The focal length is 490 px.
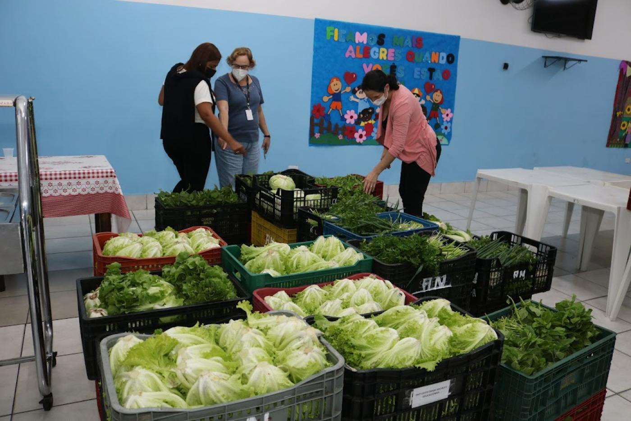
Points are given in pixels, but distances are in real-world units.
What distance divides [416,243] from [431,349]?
86cm

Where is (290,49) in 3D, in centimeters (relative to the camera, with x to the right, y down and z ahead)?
(-33, -216, 661)

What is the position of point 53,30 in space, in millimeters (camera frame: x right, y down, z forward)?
(-2870, -1978, 5387)

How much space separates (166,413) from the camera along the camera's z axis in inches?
47.3

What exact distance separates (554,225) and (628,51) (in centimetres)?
518

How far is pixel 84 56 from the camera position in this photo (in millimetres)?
5574

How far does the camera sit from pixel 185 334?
61.8 inches

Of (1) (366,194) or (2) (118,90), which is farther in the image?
(2) (118,90)

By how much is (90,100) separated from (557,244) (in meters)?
5.70

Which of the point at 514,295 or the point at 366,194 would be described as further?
the point at 366,194

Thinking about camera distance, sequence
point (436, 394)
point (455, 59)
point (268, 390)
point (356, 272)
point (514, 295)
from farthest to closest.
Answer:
point (455, 59) → point (514, 295) → point (356, 272) → point (436, 394) → point (268, 390)

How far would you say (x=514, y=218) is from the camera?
6914 millimetres

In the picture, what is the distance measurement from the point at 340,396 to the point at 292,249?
49.4 inches

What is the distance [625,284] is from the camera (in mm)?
3746

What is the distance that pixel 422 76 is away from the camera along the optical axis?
7.58 m

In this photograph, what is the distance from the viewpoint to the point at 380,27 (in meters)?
7.08

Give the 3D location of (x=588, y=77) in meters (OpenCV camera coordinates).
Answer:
(5.13, -2.49, 9.21)

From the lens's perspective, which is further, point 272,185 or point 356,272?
point 272,185

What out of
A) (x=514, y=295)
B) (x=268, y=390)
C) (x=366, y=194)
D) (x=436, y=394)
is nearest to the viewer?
(x=268, y=390)

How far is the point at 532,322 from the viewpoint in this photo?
224 centimetres

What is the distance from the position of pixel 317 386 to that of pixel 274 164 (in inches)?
226

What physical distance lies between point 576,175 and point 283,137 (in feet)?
12.2

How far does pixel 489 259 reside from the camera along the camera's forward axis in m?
2.69
